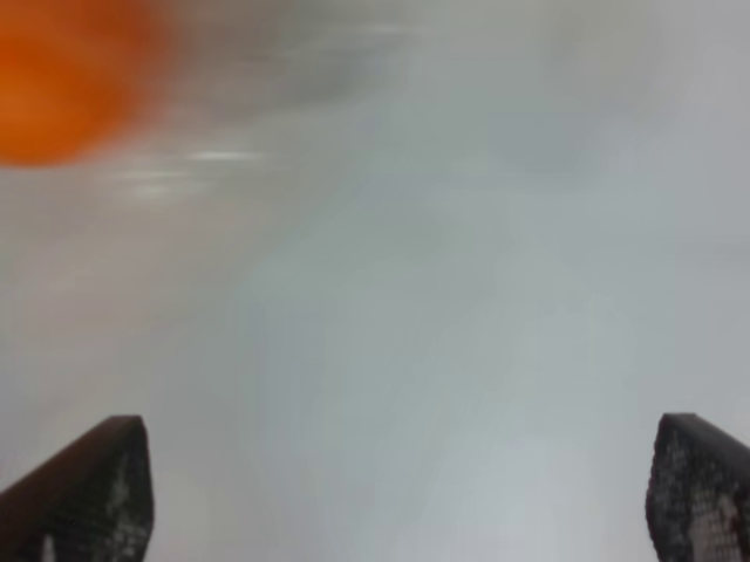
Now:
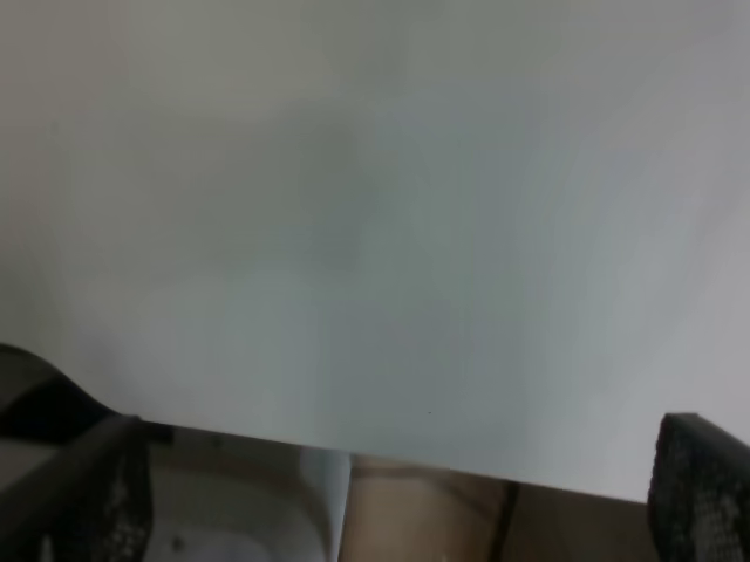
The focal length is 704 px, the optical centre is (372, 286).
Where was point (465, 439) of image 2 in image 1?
out of view
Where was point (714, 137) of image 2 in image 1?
out of view
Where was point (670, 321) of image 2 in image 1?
out of view
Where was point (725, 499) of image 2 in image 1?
on the gripper
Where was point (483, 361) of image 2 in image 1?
out of view
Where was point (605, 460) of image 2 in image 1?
out of view
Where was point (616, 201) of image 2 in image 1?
out of view
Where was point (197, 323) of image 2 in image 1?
out of view
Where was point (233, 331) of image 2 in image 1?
out of view
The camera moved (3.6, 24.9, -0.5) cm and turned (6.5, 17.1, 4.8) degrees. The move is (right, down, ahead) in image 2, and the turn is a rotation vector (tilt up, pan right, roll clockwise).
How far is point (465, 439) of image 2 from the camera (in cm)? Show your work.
Match in image 1: out of view, so can't triangulate
Depth ~ 29.1 cm
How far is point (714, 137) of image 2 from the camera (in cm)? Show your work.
Match in image 1: out of view, so can't triangulate
Depth ~ 25.0 cm
